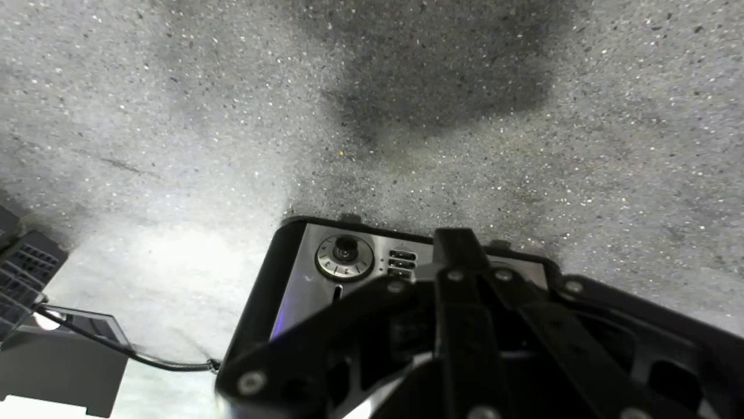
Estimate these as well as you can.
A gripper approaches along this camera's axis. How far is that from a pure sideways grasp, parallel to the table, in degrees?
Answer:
45°.
